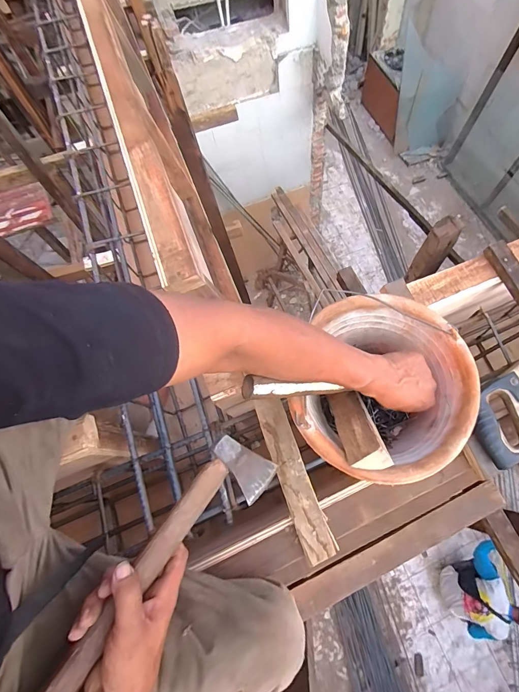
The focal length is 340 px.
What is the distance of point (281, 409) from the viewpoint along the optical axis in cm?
54.0

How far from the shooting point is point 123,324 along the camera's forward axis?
0.794ft

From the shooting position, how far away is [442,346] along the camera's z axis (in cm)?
46.2

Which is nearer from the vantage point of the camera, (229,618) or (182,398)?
(229,618)

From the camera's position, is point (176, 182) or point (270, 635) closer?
point (270, 635)

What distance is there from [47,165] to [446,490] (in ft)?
5.706

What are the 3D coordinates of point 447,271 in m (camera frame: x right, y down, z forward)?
(0.365, -0.145, 0.601)

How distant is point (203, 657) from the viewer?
0.401 m

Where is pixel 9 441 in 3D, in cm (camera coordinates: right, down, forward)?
(-30.9, 11.9, 48.5)

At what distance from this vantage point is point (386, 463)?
39.8cm

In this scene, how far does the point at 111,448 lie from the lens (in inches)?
24.73

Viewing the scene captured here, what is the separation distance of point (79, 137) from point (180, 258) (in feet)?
3.275

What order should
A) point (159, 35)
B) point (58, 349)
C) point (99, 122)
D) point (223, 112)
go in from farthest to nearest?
point (223, 112)
point (99, 122)
point (159, 35)
point (58, 349)

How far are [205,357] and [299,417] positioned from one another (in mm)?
186

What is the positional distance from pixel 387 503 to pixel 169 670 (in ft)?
1.070

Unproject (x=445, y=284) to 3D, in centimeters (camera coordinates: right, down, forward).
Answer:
(35.4, -11.7, 58.9)

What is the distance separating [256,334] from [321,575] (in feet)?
2.335

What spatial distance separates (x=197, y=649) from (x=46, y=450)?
0.312 m

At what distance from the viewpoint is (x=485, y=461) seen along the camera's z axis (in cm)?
48.6

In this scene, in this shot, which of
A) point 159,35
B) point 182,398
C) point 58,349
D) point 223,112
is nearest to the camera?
point 58,349

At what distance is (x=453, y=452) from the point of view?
396mm

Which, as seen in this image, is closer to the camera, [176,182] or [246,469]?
[246,469]

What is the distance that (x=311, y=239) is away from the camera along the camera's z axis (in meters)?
2.785
